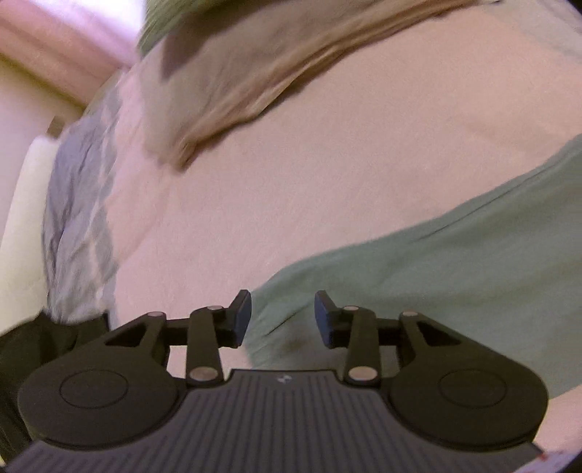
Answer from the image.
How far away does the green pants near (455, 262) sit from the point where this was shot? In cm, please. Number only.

21.7

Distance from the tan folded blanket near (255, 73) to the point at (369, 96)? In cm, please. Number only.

16.0

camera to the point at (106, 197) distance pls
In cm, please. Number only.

51.3

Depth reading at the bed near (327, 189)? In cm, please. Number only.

30.1

